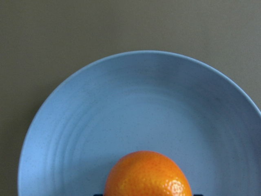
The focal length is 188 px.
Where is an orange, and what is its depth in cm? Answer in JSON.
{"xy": [148, 176], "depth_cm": 12.4}
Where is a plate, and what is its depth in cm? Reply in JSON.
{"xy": [122, 102], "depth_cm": 19.1}
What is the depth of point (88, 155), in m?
0.191
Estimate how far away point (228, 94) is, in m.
0.168
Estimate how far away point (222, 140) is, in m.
0.178
